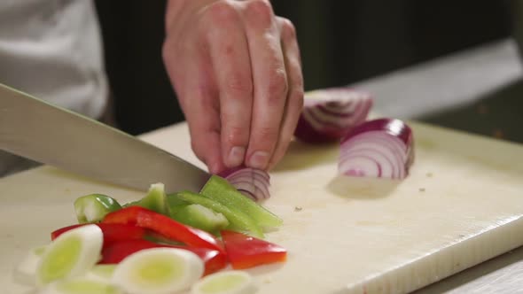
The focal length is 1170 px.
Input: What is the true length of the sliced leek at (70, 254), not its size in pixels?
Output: 4.3 centimetres
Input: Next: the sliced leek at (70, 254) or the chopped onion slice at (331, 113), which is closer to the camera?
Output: The sliced leek
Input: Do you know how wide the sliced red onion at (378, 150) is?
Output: 4.8 centimetres
